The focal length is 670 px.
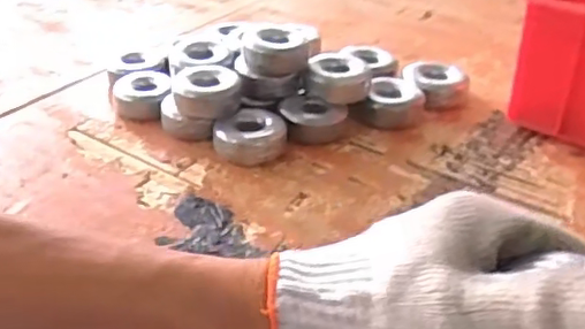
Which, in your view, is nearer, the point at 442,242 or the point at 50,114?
the point at 442,242

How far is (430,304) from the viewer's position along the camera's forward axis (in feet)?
0.875

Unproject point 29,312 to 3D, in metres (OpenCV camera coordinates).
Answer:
(-0.115, 0.066, 0.285)

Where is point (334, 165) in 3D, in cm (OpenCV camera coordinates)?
(4.1, 0.0, 69.2)

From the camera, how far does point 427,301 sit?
0.267 meters

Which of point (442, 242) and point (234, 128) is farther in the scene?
point (234, 128)

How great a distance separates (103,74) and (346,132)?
13.06 inches

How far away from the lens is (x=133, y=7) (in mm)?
1097

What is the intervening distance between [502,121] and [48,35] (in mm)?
649

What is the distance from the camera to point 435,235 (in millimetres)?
287

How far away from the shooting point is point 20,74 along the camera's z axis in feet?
2.763

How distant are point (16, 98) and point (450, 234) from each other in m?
0.662

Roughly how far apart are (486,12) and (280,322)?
2.777 feet

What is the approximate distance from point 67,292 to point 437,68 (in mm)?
597

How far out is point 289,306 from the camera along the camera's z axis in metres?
0.290

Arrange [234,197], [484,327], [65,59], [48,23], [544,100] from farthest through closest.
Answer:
[48,23] → [65,59] → [544,100] → [234,197] → [484,327]

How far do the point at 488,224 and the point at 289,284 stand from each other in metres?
0.084

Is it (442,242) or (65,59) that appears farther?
(65,59)

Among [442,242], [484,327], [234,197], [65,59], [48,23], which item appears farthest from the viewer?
[48,23]

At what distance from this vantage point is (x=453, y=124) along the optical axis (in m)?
0.773

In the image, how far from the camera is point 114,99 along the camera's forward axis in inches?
30.00

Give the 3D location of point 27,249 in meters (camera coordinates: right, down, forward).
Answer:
(-0.123, 0.040, 0.298)

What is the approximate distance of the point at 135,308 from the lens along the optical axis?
292 mm
